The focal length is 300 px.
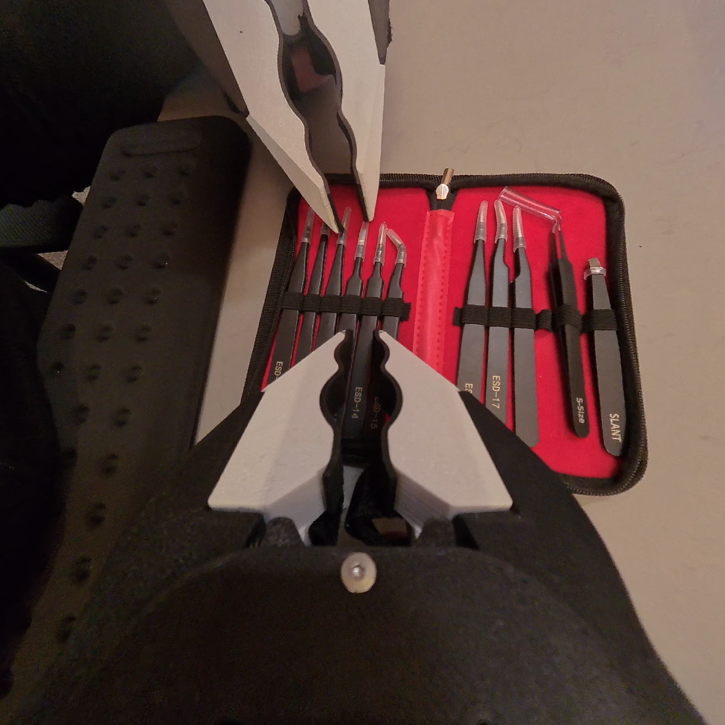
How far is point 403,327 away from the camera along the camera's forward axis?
160 mm

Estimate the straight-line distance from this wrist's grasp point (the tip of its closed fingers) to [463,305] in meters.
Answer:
0.053

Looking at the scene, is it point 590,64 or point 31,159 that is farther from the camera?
point 31,159

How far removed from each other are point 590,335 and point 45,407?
268 mm

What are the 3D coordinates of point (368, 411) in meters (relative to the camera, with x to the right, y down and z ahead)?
(0.003, 0.024, 0.148)

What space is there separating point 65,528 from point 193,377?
3.29 inches

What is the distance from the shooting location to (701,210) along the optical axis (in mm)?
163

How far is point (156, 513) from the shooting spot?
2.42 inches

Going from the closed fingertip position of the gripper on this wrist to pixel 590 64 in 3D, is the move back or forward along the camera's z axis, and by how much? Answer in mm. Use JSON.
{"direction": "forward", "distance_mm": 45}

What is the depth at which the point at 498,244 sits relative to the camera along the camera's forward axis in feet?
0.534

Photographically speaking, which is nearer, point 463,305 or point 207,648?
point 207,648

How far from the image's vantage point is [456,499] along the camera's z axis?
6.5 centimetres

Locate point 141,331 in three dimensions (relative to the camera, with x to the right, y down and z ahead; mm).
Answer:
(-117, -17, 162)

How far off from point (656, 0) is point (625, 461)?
1.005 ft

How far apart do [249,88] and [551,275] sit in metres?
0.167

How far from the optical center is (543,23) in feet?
0.692

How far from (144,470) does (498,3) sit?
0.379 meters

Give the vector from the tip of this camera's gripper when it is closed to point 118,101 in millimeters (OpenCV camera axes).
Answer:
(-186, -184, 79)

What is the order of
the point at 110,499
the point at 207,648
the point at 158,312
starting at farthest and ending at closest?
the point at 158,312 > the point at 110,499 > the point at 207,648

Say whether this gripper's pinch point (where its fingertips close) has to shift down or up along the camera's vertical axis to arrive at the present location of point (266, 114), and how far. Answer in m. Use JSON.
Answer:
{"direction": "up", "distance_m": 0.100}

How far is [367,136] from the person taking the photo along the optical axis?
147 millimetres

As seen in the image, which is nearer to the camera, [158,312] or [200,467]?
[200,467]

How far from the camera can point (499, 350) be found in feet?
0.487

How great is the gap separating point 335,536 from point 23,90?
1.145 feet

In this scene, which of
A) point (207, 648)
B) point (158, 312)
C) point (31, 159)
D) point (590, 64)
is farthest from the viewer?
point (31, 159)

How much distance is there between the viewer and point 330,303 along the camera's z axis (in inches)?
6.45

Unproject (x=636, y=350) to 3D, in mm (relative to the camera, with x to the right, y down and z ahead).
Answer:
(125, -5, 139)
